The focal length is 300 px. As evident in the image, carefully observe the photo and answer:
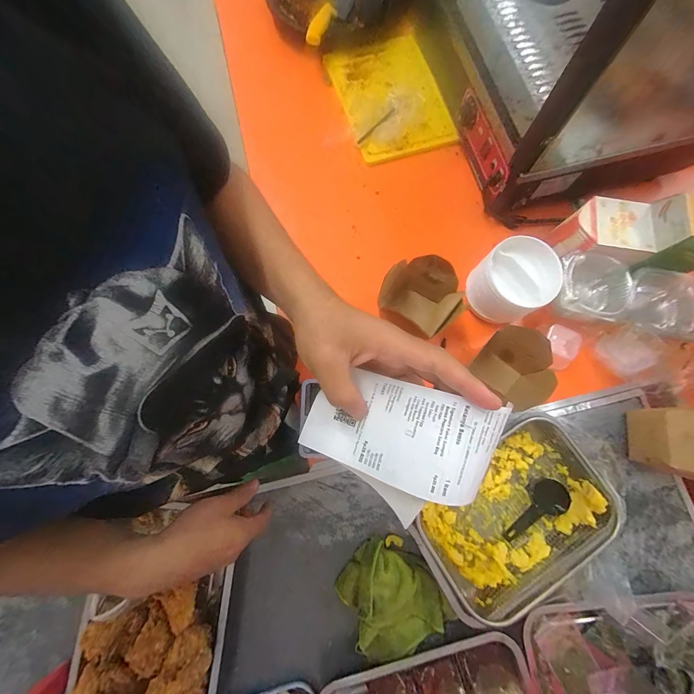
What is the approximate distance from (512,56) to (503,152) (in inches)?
8.94

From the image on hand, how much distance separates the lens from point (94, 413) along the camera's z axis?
184 millimetres

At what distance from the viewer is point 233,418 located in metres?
0.33

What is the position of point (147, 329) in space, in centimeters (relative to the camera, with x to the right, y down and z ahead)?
(-12.7, -1.1, 19.5)

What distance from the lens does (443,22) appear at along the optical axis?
699 millimetres

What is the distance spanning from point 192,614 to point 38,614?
287mm

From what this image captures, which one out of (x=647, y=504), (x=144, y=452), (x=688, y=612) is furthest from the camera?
(x=647, y=504)

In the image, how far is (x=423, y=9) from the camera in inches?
28.11

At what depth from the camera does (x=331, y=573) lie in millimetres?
508

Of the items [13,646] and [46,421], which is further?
[13,646]

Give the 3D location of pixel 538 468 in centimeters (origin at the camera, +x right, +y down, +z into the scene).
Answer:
(33.7, 21.5, 53.8)

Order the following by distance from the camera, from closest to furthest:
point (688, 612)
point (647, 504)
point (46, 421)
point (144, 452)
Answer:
point (46, 421) < point (144, 452) < point (688, 612) < point (647, 504)

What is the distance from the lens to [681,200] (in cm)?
54.6

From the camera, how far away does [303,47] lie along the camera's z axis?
76.5 cm

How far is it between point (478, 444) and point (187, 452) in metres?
0.27

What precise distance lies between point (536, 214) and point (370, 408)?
648 mm

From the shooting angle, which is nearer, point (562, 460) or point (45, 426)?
point (45, 426)

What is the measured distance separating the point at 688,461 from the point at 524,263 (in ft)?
1.28

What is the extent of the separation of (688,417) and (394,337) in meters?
0.57

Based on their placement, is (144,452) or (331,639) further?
(331,639)

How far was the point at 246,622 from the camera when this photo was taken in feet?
1.58

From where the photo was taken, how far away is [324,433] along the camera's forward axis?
0.868 ft

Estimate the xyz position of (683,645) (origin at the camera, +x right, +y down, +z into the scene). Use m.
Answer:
(0.499, 0.443, 0.452)
